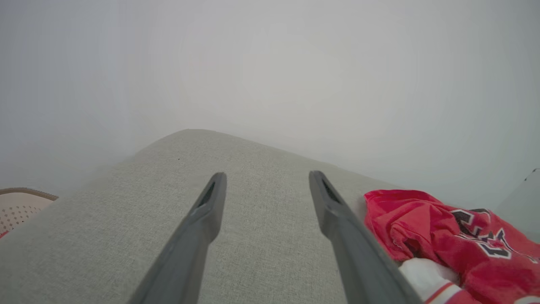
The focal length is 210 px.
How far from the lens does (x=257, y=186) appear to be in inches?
13.57

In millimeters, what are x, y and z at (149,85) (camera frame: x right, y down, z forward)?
(-374, -194, 644)

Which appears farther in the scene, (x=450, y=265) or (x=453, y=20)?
(x=453, y=20)

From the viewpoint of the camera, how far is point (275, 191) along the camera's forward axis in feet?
1.119

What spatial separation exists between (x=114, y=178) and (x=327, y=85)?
522 millimetres

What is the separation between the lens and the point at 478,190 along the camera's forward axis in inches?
24.95

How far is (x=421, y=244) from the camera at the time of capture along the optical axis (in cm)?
24.2

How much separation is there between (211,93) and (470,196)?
0.892 meters

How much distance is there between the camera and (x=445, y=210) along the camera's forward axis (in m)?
0.274

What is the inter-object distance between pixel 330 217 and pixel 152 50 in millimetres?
708

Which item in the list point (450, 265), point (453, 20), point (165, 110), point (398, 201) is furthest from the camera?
point (165, 110)

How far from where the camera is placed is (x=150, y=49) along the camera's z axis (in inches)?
23.58

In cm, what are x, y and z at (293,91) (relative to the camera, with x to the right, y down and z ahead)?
(7.0, -15.7, 59.1)

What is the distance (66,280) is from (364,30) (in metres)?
0.681

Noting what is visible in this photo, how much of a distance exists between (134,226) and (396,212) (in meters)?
0.336

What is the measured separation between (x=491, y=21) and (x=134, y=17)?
927 mm

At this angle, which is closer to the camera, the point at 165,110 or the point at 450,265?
the point at 450,265

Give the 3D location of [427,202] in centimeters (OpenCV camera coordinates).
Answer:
(21.7, 7.7, 27.7)

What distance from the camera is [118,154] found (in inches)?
29.33

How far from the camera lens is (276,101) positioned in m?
0.610

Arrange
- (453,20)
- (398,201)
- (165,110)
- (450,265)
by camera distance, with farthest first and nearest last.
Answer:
(165,110) → (453,20) → (398,201) → (450,265)

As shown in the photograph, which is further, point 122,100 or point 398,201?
point 122,100

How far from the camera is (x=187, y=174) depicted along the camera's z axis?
34.4 cm
